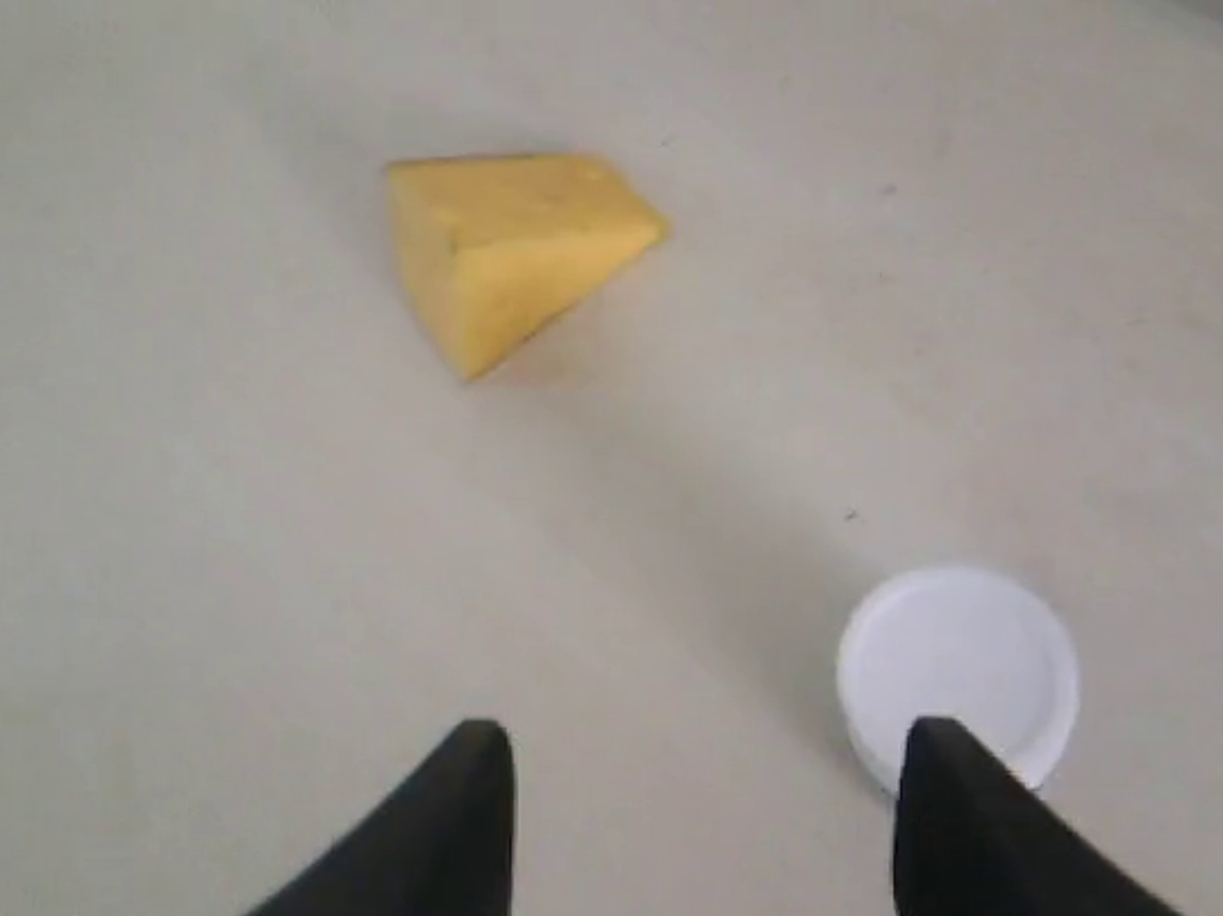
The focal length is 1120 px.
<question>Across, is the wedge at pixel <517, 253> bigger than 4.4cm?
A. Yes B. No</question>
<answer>A. Yes</answer>
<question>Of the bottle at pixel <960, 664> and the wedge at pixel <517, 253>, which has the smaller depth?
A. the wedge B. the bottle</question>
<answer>B. the bottle</answer>
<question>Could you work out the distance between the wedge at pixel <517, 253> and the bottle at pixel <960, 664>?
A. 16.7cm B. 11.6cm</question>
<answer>A. 16.7cm</answer>
